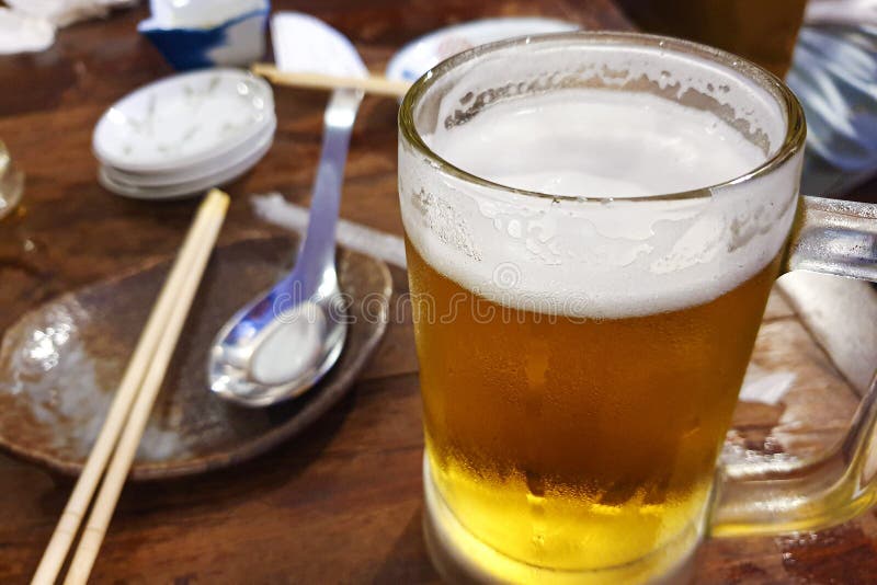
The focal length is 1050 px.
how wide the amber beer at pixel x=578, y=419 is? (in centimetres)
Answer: Maybe 6.7 cm.
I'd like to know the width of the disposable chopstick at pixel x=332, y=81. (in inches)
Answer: Looks like 0.2 in.
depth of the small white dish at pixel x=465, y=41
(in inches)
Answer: 21.4 in, roughly.
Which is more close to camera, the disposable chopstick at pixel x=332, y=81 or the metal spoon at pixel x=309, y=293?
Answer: The metal spoon is the nearer one.
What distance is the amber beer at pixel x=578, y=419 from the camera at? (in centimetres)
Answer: Estimated at 22.5 cm.
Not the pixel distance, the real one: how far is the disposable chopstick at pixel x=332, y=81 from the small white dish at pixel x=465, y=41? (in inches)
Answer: Roughly 4.0 in.
